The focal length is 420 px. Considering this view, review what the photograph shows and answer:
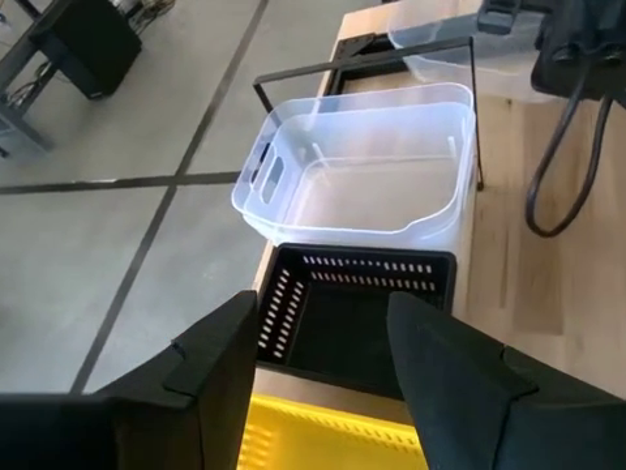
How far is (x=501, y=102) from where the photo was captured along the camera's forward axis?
1.710ft

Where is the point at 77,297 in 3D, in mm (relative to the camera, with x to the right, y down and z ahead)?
(-1105, 290, 1917)

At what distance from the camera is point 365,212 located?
45.8cm

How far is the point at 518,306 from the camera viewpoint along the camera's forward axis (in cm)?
38.7

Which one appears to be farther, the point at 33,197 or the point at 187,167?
the point at 33,197

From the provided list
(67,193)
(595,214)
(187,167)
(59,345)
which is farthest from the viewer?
(67,193)

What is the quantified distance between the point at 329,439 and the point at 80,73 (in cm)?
323.5

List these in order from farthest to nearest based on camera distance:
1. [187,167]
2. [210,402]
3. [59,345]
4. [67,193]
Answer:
[67,193] → [187,167] → [59,345] → [210,402]

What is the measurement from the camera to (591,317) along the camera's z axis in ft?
1.182

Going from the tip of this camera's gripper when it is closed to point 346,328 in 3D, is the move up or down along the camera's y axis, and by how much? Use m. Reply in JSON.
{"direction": "down", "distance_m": 0.073}

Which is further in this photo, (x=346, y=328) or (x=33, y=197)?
(x=33, y=197)

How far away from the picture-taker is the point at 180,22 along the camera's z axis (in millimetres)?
3226

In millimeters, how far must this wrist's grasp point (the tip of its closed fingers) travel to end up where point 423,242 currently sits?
257

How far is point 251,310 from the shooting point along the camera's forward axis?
9.2 cm

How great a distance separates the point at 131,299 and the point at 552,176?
5.637 ft

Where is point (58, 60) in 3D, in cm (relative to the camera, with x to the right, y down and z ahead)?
(-172.9, -118.1, 276.5)

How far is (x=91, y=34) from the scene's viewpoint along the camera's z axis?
281.3 cm

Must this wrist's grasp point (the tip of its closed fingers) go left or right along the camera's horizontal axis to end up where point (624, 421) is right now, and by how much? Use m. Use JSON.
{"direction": "right", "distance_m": 0.027}

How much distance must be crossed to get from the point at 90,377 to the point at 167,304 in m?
0.411

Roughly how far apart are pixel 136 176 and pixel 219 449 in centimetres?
244.6

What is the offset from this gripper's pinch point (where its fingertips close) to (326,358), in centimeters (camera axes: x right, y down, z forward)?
(0.8, 10.1, 30.6)

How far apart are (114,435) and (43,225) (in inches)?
111.07

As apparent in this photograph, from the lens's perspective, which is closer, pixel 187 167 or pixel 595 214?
pixel 595 214

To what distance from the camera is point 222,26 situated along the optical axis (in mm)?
2903

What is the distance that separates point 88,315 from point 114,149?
1.164 m

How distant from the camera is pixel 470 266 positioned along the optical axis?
0.421 metres

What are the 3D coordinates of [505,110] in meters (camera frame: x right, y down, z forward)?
(0.228, -0.148, 0.512)
